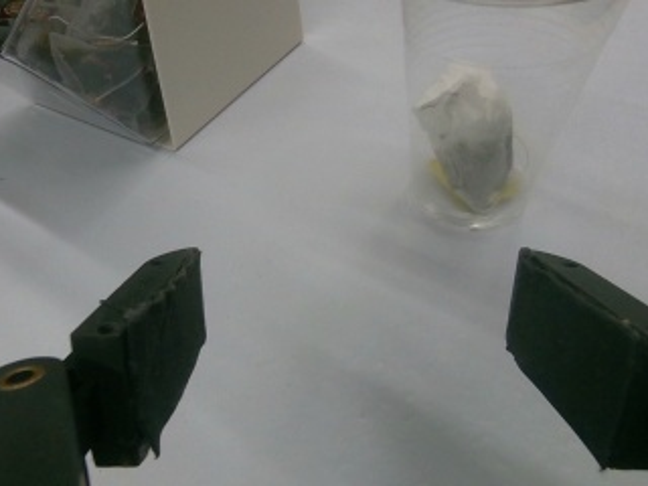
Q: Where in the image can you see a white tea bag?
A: column 468, row 136
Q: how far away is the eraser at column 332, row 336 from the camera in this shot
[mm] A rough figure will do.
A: No eraser in view, so I can't say.
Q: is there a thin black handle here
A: no
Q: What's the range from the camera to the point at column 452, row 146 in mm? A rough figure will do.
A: 155 mm
